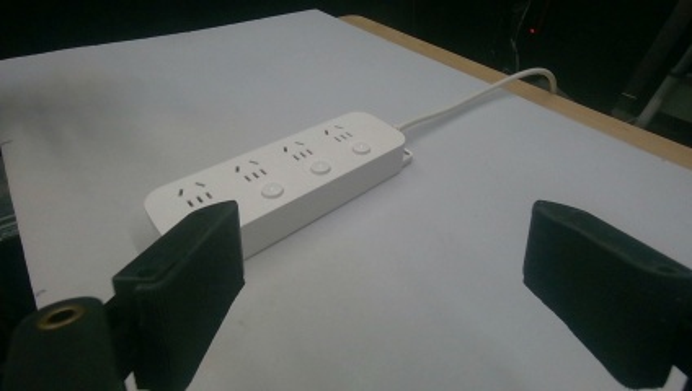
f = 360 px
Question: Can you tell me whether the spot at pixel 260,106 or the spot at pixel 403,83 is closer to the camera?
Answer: spot at pixel 260,106

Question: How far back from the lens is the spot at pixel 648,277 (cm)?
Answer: 6.3

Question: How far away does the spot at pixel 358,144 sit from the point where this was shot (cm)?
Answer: 29.3

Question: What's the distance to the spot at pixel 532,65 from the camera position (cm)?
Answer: 191.4

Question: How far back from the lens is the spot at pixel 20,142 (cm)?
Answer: 32.1

